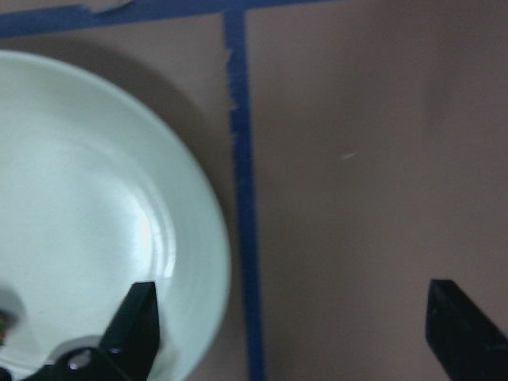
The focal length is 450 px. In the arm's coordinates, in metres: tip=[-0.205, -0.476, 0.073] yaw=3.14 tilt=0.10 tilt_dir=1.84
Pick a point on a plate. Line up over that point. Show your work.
Plate: pixel (76, 200)
Spot straight below the gripper: (280, 218)
Gap right in the image ≈ -0.100 m
Gap up in the image ≈ 0.014 m
Image right, in the arm's axes = (cos(yaw), sin(yaw)) = (cos(3.14), sin(3.14)) = (-1.000, 0.002)
Image up, in the arm's axes = (-sin(yaw), cos(yaw)) = (-0.002, -1.000)
Move = gap right × image right + gap up × image up = -0.100 × (-1.000, 0.002) + 0.014 × (-0.002, -1.000) = (0.100, -0.014) m
Target = tip + move = (-0.205, -0.476) + (0.100, -0.014) = (-0.105, -0.490) m
Distance to move = √(0.100² + (-0.014)²) = 0.101 m
Already lined up (within 0.02 m)? 0.101 ≥ 0.02, so no
